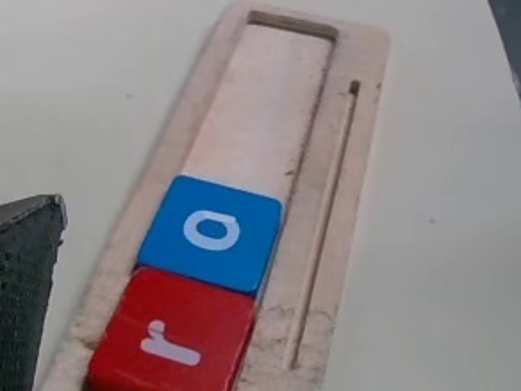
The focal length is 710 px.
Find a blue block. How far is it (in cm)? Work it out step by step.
Position in the image: (215, 231)
Endpoints: (156, 217), (271, 249)
Apparent size = √((271 - 156)² + (249 - 217)²) = 119 px
Physical size ≈ 3.1 cm
Distance from the camera = focal length · physical size / apparent size = 710 · 3.1 / 119 = 18.5 cm
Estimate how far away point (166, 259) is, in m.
0.17
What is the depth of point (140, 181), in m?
0.20
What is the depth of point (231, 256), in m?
0.17
